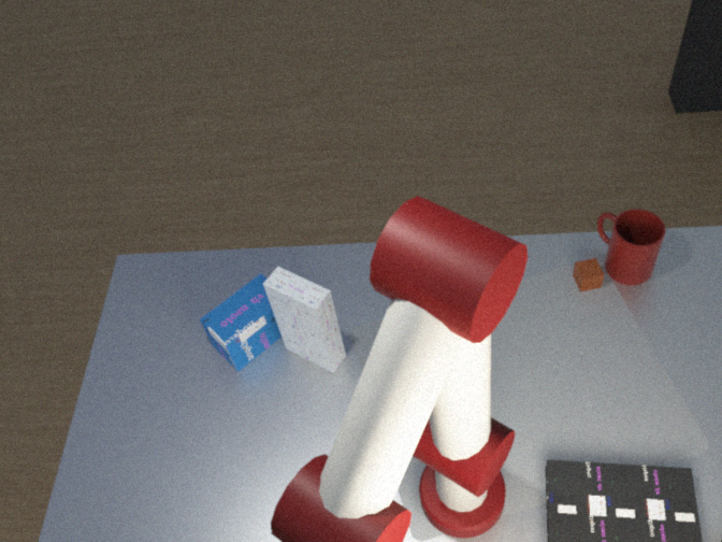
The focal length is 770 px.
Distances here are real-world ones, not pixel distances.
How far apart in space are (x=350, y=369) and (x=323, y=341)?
98mm

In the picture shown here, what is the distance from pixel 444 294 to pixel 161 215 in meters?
2.196

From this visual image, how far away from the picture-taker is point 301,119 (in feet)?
9.390

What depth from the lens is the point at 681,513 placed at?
99.7cm

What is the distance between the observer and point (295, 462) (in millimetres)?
1124

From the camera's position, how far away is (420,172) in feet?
8.636

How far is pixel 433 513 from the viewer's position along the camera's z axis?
102.1cm

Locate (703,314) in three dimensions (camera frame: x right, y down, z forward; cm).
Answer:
(53.8, 6.8, 119.8)

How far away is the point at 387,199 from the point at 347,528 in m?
1.965

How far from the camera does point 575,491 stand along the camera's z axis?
3.378 ft

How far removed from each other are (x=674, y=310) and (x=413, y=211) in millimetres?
757

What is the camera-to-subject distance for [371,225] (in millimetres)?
2513

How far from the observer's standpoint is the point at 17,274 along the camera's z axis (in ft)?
8.367

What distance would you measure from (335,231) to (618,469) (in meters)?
1.585

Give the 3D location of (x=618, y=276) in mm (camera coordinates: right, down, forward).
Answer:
(419, 10, 1242)

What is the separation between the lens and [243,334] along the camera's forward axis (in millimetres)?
1182

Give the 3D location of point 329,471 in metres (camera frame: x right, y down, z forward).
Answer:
(-0.028, 0.177, 0.680)
